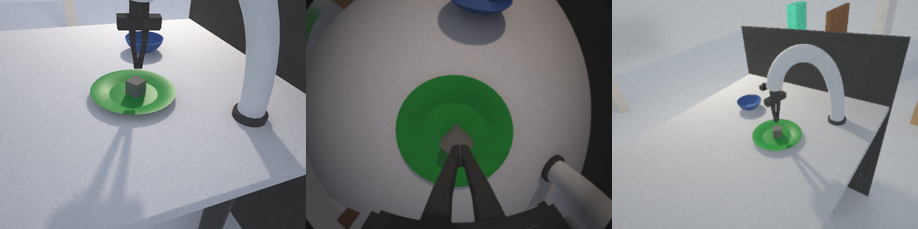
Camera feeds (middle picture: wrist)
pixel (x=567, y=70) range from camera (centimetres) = 21
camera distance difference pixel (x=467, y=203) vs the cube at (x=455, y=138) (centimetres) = 8
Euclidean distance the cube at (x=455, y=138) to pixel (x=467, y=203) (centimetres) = 23
